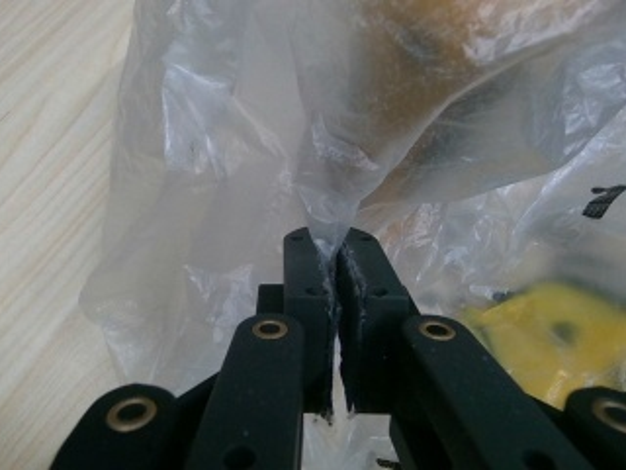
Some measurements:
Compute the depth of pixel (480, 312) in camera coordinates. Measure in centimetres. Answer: 19.6 cm.
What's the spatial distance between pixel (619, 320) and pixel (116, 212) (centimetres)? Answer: 23.5 cm.
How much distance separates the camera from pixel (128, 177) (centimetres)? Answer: 20.3 cm.
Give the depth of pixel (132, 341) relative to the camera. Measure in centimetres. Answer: 17.7 cm.
